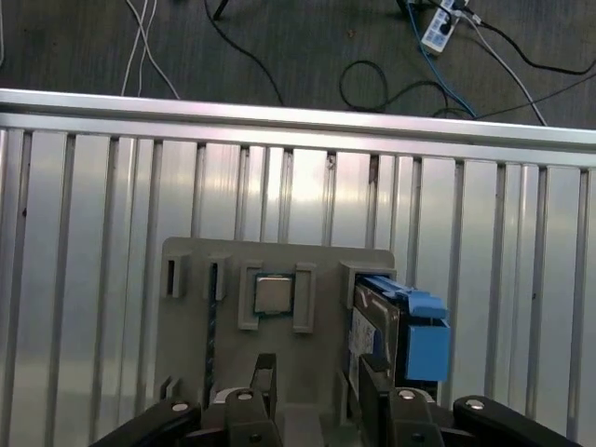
How far apart are the disk at (375,321) and the small square silver chip at (272,296) in real space, point to point? Measure in meters. Number only.
0.115
What's the camera's distance to the point at (347,358)? Measure in meters. Number only.
0.316
how far is it the point at (559,93) to the point at (14,48)
Measure in meters. Number only.
1.798
Is it more than 0.6 metres from the camera to the small square silver chip at (272,296)? Yes or no?
No.
quick check: the point at (248,262) or the disk at (375,321) closer to cam?
disk at (375,321)
